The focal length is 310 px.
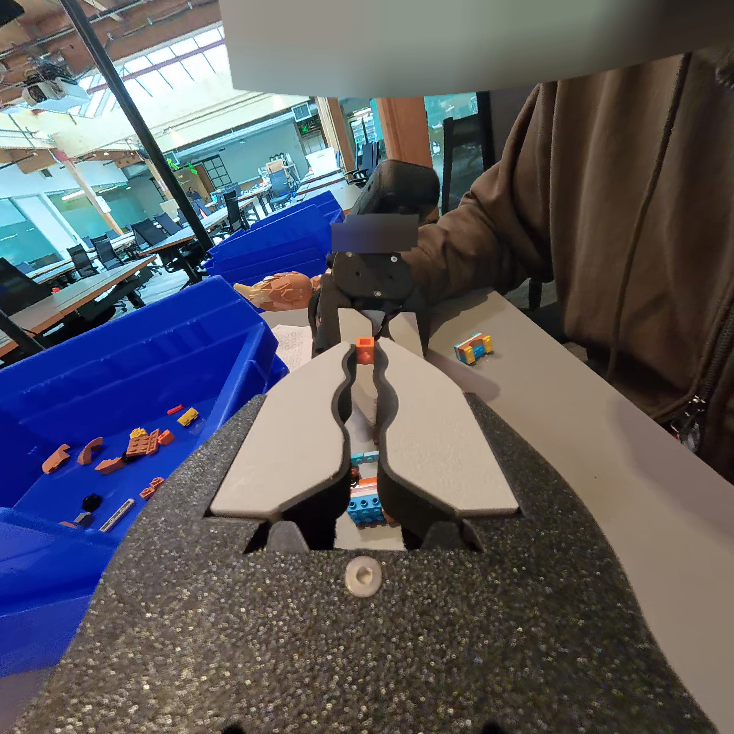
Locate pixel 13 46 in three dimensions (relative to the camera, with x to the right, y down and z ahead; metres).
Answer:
(-4.367, -3.960, 3.809)

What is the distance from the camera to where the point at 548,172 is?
0.312 metres

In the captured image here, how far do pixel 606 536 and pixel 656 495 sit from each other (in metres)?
0.042

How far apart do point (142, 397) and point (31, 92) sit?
255.47 inches

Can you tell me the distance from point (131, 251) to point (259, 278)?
567.3 cm

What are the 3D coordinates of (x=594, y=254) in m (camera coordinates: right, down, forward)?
(0.202, -0.100, 0.274)

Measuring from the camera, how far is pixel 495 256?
15.15 inches

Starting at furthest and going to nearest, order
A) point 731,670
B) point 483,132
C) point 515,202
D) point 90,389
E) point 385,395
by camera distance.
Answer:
1. point 483,132
2. point 515,202
3. point 90,389
4. point 731,670
5. point 385,395

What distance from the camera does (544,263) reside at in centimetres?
38.1

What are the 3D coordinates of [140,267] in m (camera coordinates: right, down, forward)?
(-1.788, -0.782, 2.427)

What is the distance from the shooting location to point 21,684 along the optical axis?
0.637ft

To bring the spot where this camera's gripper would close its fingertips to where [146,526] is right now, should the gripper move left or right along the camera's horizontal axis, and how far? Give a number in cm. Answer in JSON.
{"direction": "left", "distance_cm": 4.3}

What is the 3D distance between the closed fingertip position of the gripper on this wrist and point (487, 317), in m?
0.277

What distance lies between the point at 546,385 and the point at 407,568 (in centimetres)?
26.4

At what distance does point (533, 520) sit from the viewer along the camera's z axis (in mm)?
62

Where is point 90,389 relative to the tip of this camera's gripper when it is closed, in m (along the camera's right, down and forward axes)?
(-0.271, 0.032, 0.158)

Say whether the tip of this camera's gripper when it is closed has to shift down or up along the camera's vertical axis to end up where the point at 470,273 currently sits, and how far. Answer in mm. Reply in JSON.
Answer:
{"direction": "up", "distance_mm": 109}

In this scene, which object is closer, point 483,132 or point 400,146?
point 483,132

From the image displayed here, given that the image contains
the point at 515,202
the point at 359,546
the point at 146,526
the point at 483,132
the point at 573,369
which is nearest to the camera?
the point at 146,526

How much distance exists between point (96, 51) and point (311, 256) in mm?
1122

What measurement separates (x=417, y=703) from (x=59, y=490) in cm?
38.4

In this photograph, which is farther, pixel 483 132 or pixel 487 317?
pixel 483 132

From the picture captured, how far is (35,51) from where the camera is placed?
4.016 meters

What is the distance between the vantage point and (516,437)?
80mm

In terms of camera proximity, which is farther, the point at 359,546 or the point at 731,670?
the point at 359,546

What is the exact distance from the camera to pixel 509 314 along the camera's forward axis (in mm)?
364

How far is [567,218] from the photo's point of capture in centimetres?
30.6
